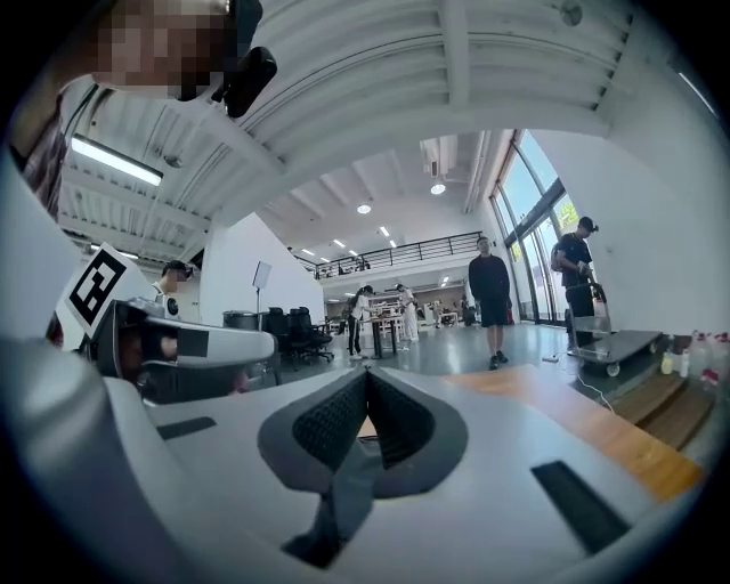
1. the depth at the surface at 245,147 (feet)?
3.9 feet
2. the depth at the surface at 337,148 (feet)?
4.5 feet
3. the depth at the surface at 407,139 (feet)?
4.2 feet
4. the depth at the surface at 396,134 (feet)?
4.0 feet
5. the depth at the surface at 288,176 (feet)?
5.2 feet
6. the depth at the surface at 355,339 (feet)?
11.1 feet
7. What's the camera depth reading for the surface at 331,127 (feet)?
4.2 feet
